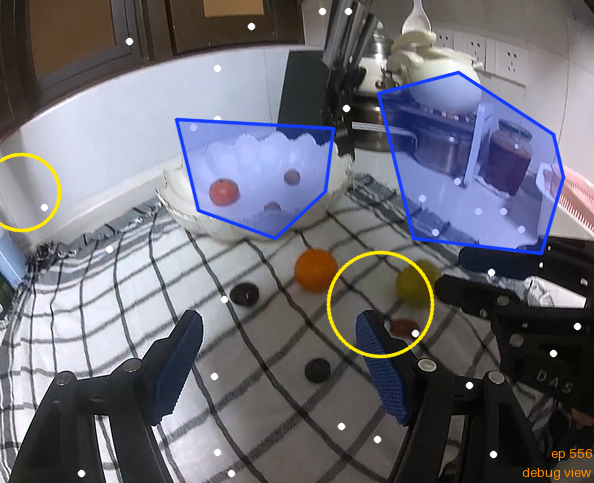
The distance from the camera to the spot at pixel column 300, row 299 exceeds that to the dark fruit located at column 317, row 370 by 7.0 cm.
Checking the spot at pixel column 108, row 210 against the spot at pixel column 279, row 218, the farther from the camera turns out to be the spot at pixel column 108, row 210.
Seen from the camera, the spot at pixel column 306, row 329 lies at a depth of 23.3 cm.
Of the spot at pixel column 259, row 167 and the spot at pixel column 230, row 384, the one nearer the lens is the spot at pixel column 230, row 384.
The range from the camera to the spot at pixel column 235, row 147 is 46.1 cm.
